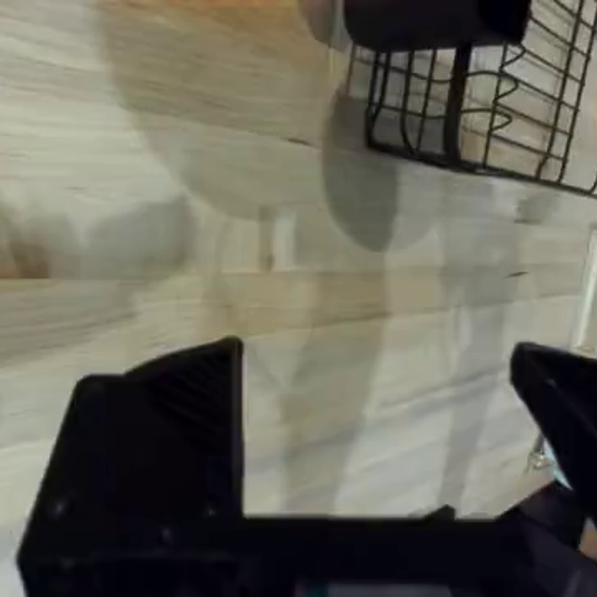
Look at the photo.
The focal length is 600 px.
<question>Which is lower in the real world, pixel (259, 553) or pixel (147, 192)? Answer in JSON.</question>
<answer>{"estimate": "pixel (147, 192)"}</answer>
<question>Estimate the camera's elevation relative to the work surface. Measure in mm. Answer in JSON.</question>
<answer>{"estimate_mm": 298}</answer>
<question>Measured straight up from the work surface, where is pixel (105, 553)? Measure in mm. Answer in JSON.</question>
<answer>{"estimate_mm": 228}</answer>
